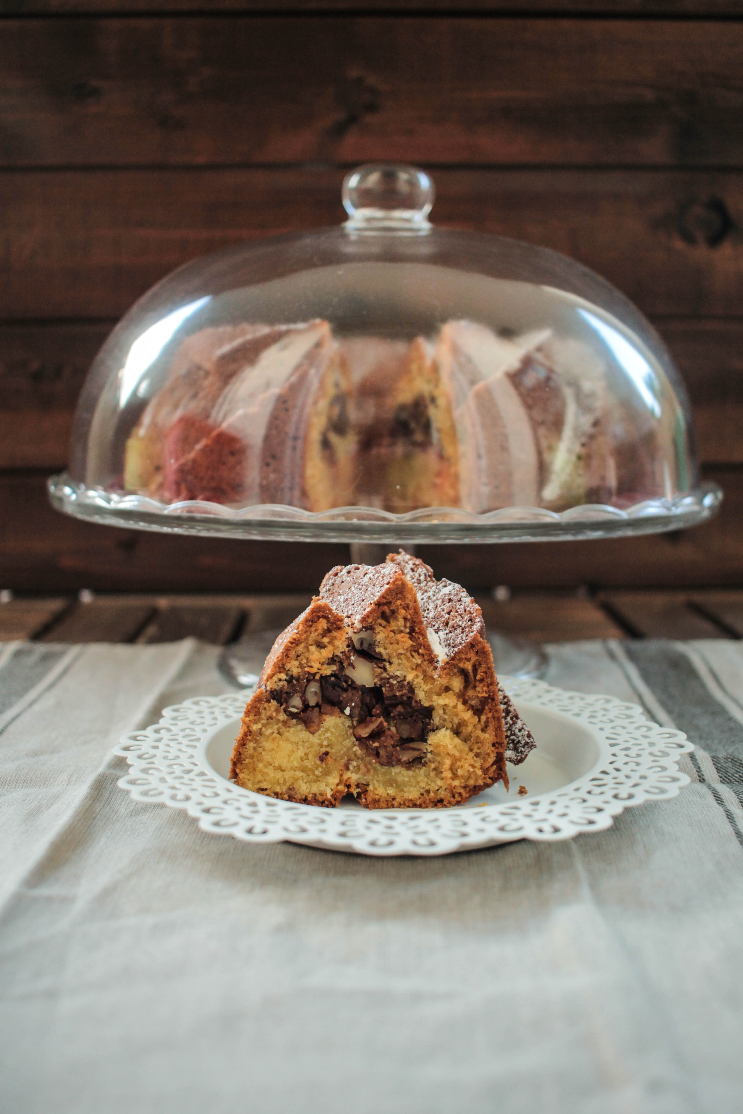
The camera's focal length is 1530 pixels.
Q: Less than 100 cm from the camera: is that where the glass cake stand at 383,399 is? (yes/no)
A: yes
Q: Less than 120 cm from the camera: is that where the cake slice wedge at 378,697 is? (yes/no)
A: yes
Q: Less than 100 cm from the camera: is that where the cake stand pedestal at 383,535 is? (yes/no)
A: yes
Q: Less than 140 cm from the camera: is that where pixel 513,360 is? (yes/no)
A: yes
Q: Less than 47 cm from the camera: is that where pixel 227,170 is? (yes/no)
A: no
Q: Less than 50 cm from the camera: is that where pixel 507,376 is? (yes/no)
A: no
